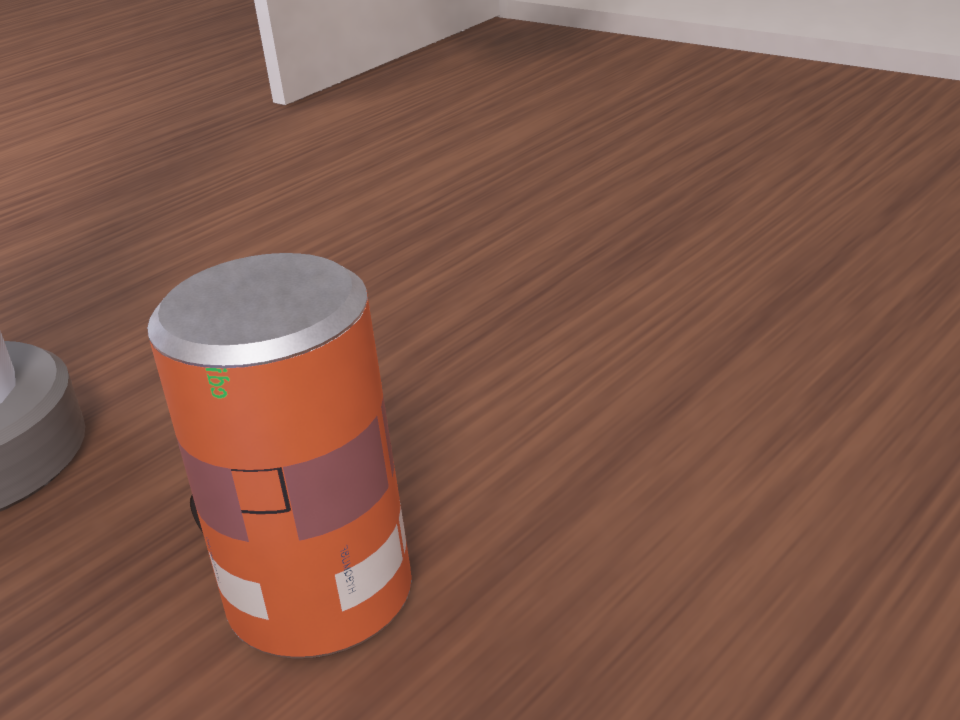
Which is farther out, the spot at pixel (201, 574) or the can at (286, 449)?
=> The spot at pixel (201, 574)
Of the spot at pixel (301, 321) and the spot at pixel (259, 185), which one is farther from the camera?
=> The spot at pixel (259, 185)
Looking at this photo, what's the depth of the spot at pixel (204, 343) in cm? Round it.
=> 31 cm
